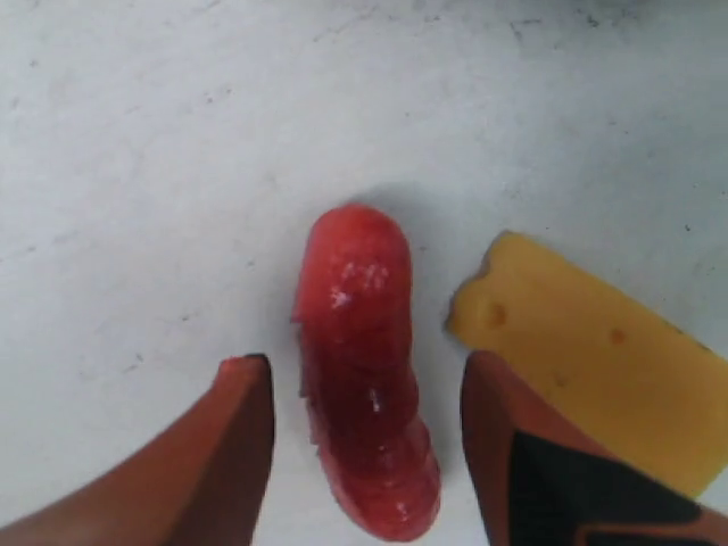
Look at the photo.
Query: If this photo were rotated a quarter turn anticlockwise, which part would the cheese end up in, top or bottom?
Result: Top
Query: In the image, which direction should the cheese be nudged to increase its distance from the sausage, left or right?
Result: Right
